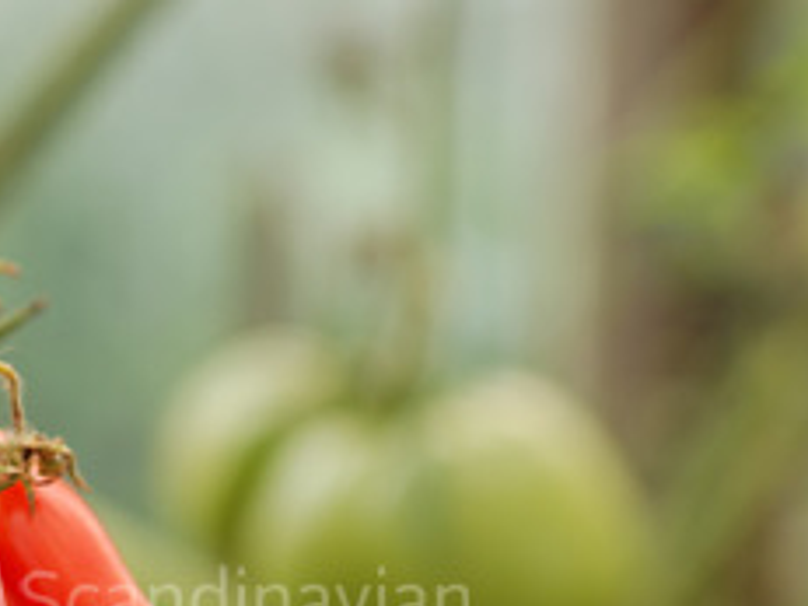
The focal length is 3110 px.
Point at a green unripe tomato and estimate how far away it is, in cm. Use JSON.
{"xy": [449, 548], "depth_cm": 57.7}
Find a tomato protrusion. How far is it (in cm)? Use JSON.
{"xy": [82, 600], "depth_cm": 30.6}
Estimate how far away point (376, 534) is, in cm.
57.3
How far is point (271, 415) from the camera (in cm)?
65.0
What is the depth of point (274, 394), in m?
0.655
